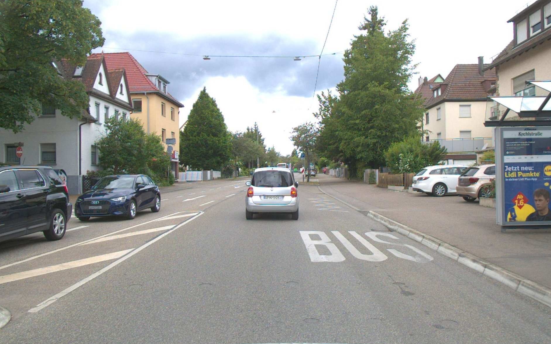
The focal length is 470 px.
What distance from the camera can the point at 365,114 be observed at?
135 ft

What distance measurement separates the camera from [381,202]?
68.9 feet

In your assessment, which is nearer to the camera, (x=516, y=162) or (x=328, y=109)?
(x=516, y=162)

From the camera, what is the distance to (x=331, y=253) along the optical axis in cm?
872

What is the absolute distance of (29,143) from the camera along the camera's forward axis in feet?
108

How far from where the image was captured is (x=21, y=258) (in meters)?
8.57

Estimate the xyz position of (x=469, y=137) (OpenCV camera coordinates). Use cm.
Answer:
(2122, -357, 5149)

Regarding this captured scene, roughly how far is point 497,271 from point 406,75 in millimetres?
36057

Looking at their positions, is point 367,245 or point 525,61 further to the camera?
point 525,61

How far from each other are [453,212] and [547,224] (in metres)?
4.73

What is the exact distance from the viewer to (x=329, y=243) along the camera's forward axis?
32.8 feet

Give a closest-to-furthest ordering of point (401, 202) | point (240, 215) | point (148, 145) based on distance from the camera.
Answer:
point (240, 215) → point (401, 202) → point (148, 145)

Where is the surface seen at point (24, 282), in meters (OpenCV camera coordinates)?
(-3.46, 1.45, 6.55)

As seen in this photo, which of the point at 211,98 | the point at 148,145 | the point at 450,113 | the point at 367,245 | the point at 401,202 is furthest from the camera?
the point at 211,98

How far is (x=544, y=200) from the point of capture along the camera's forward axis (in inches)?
394

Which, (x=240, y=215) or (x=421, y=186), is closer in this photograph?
(x=240, y=215)

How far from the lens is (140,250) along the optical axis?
9.15 m

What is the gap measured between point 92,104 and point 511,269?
33592mm

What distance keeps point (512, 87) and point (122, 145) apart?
2610 centimetres

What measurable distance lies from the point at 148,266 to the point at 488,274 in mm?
5157

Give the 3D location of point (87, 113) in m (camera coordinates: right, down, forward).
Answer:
(-13.65, -4.04, 34.49)

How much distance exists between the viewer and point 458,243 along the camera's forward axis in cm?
872

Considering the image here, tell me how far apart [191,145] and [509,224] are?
57013 mm
